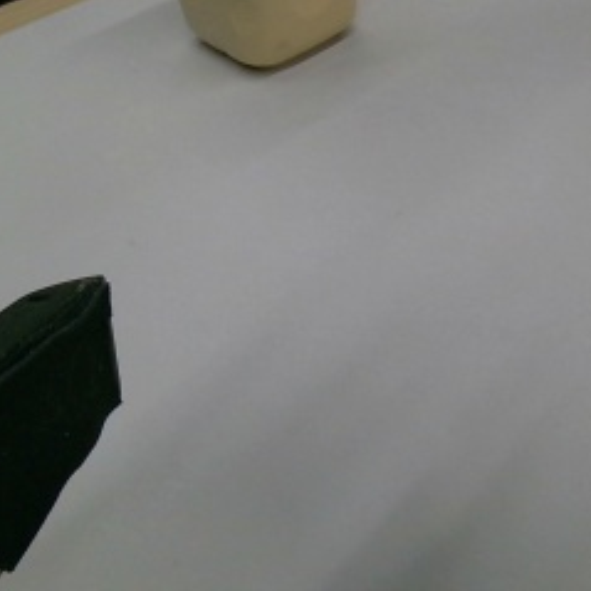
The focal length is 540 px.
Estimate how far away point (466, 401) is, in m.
0.17
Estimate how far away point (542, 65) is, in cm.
28.6
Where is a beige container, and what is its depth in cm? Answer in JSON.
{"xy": [265, 28], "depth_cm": 27.0}
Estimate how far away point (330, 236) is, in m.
0.22
